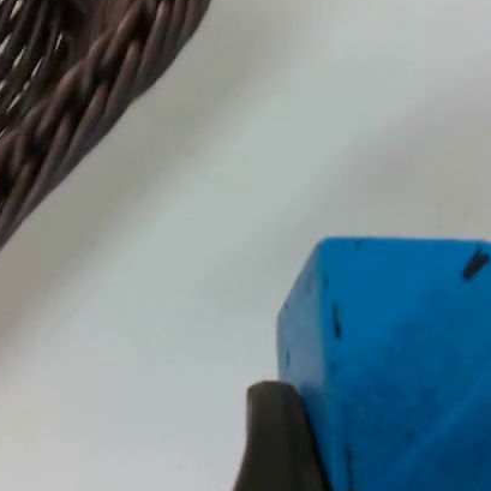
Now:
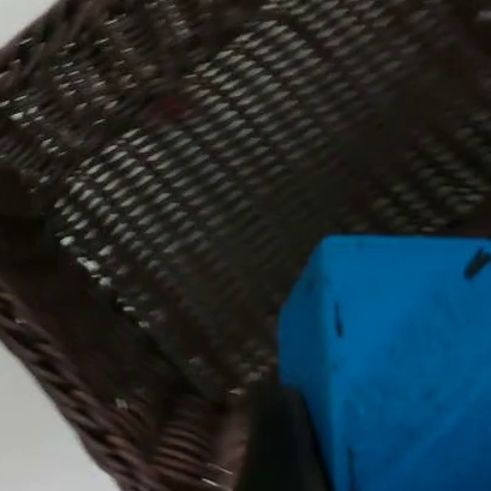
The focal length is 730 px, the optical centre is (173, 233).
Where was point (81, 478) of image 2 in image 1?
out of view
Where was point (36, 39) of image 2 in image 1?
out of view
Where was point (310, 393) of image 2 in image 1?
on the gripper
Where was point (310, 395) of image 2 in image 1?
on the gripper
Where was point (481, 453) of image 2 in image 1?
on the gripper
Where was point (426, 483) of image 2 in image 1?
on the gripper
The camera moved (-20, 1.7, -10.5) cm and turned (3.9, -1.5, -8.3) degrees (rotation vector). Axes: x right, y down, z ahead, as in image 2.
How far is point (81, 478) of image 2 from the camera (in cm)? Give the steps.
Match in image 1: out of view, so can't triangulate
Depth ≈ 39.5 cm
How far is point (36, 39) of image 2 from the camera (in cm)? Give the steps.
Match in image 1: out of view, so can't triangulate
Depth ≈ 28.1 cm
